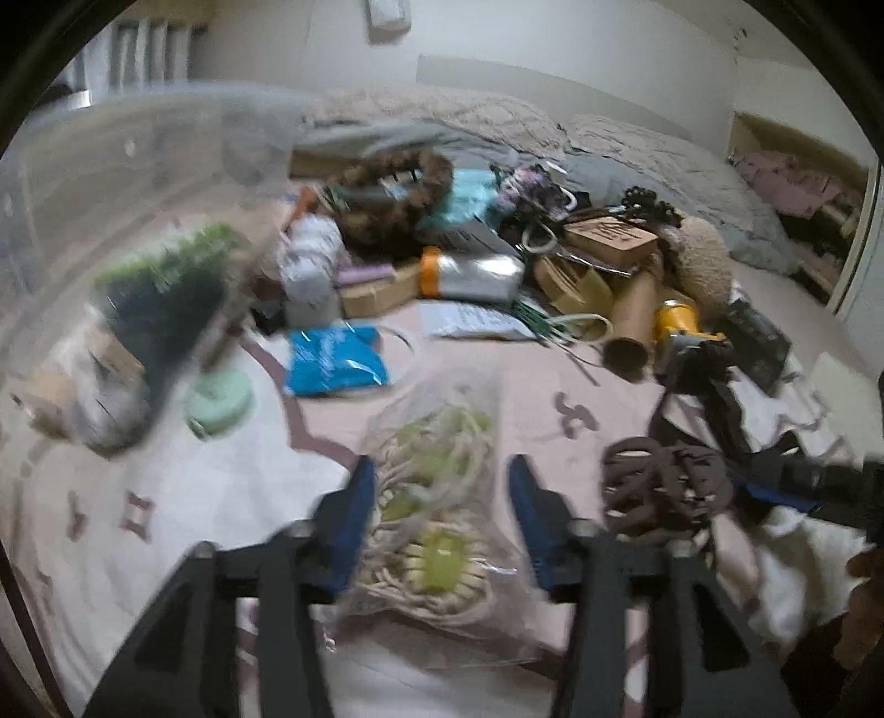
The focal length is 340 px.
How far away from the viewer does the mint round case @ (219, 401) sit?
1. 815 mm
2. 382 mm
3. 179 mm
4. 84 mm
3
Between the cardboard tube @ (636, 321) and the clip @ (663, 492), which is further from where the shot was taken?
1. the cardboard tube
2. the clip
1
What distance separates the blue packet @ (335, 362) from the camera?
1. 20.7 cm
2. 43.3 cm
1
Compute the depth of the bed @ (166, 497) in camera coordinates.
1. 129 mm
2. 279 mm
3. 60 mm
1
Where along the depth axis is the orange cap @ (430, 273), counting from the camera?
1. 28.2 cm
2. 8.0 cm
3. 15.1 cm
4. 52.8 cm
1
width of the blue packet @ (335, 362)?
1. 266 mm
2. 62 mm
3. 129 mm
2
